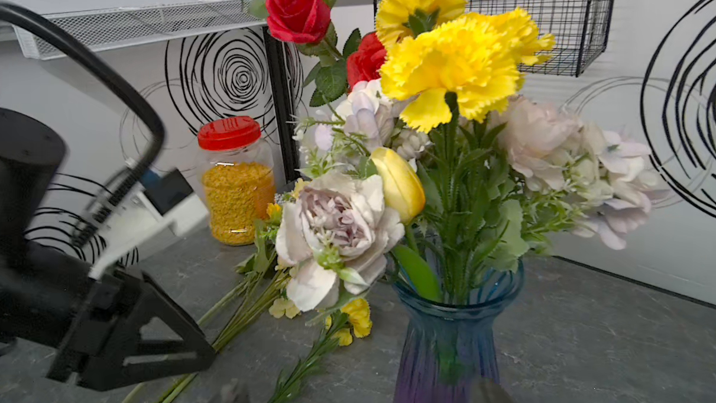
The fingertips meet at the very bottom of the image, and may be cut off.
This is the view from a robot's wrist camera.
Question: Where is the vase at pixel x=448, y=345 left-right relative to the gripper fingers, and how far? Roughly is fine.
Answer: Close to 6 centimeters to the right.

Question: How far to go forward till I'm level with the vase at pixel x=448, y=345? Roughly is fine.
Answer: Around 14 centimeters to go.

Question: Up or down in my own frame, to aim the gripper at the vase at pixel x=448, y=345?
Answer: In the tool frame, pointing straight at the vase at pixel x=448, y=345 requires the gripper to move down.

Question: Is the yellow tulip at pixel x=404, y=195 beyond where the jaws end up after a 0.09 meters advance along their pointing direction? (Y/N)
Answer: Y.

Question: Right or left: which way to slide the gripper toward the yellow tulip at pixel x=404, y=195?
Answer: Right for the yellow tulip at pixel x=404, y=195.

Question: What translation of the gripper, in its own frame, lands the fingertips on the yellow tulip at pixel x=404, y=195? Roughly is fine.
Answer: Go 3 centimeters to the right, 3 centimeters down and 14 centimeters forward.

